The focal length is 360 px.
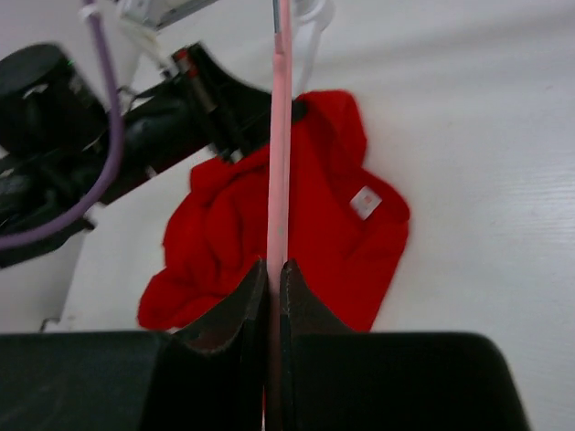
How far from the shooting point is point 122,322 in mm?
612

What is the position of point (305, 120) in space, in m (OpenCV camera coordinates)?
(0.022, -0.114, 0.433)

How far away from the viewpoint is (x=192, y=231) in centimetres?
49.6

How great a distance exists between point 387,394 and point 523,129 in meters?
0.377

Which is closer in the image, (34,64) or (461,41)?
(34,64)

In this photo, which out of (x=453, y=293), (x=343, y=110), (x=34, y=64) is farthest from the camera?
(x=343, y=110)

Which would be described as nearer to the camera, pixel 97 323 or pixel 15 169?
pixel 15 169

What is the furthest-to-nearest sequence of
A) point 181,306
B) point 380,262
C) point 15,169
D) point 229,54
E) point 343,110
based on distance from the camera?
point 229,54 → point 181,306 → point 343,110 → point 380,262 → point 15,169

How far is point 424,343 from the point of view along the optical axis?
3.3 centimetres

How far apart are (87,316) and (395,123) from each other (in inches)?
25.37

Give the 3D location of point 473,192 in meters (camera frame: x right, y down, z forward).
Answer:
(0.177, -0.022, 0.340)

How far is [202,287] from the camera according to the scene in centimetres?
46.7

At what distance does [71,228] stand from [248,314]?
253mm

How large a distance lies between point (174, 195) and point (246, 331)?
1.893 feet

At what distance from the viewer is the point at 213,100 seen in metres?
0.293

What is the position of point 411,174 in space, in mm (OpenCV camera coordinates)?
(131, -43, 381)

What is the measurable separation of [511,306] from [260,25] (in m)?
0.556

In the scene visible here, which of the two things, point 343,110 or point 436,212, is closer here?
point 436,212

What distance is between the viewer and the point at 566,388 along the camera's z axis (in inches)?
10.38

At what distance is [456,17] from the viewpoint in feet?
1.311

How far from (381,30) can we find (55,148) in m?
0.395

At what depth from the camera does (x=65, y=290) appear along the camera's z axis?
0.809 metres

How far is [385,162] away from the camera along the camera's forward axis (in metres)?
0.403
